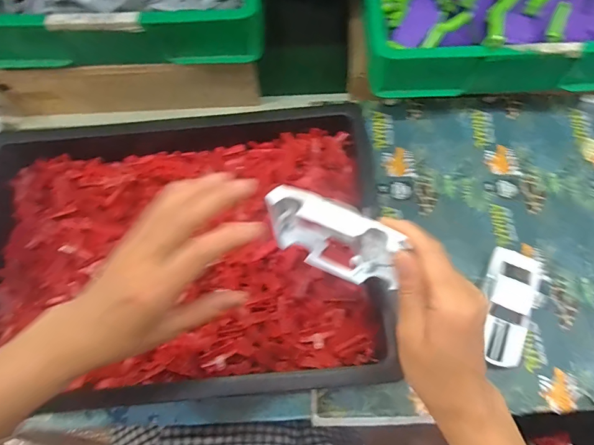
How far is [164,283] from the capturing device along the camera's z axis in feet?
0.908

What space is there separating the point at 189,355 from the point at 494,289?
0.343 metres

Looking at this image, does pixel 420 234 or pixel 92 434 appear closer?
pixel 420 234

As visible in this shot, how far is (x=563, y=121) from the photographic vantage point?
585 millimetres

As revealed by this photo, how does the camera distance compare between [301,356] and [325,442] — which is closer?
[301,356]

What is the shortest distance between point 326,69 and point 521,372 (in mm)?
565

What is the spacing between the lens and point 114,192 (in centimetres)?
52.0

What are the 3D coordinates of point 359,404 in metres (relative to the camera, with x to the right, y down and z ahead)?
(0.068, 0.196, 0.453)

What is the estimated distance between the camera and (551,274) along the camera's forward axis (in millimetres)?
507

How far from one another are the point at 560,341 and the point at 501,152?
0.254 m

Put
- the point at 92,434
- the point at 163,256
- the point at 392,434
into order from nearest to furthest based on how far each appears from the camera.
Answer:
1. the point at 163,256
2. the point at 92,434
3. the point at 392,434

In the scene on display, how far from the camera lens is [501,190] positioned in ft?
1.804

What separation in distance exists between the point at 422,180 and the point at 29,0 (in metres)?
0.538

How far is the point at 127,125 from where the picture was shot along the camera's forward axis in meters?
0.524

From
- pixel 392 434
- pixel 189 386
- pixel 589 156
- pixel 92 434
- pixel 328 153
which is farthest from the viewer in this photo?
pixel 392 434

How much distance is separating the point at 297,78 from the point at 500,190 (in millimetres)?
421

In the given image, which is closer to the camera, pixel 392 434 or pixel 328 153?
pixel 328 153

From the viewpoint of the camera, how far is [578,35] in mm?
469

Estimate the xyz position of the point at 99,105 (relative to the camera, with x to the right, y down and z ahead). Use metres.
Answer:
(-0.298, -0.177, 0.631)

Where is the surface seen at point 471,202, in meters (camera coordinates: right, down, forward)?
(0.230, -0.027, 0.544)

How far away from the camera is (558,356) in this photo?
46.7 centimetres

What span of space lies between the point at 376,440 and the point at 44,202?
0.833m

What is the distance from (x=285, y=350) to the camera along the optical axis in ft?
1.408
